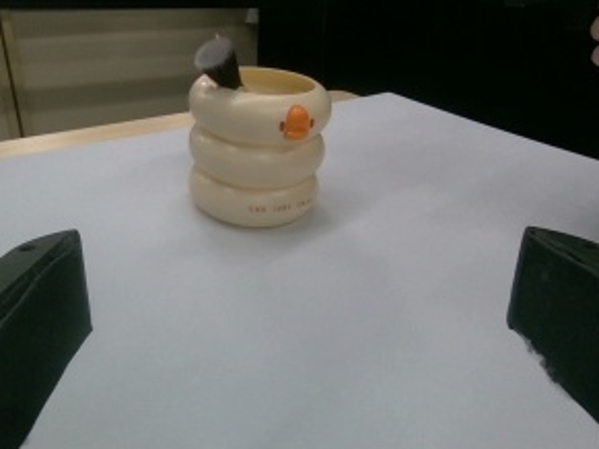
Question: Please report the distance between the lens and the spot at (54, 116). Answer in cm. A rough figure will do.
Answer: ~143 cm.

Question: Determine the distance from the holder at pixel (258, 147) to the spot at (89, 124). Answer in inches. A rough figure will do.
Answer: ~57 in.

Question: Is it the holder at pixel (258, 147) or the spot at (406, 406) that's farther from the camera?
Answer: The holder at pixel (258, 147).

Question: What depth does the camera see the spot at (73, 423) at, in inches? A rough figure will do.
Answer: ~7 in.

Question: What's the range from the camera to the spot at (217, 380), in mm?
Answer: ~212 mm.

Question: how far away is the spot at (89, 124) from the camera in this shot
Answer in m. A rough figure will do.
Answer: ~1.52 m.

